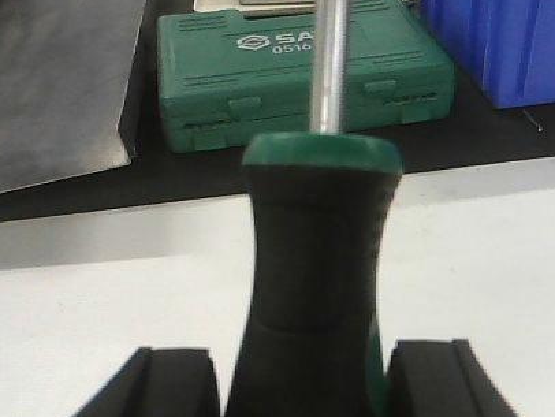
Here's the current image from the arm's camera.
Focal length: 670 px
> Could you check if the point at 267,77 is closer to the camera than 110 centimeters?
Yes.
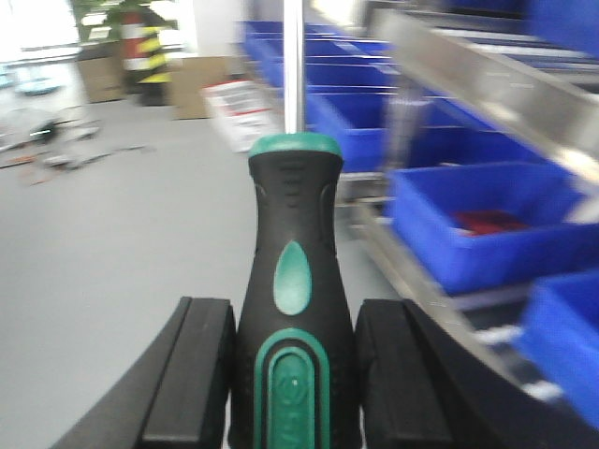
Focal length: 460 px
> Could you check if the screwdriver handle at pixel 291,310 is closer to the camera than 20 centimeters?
Yes.
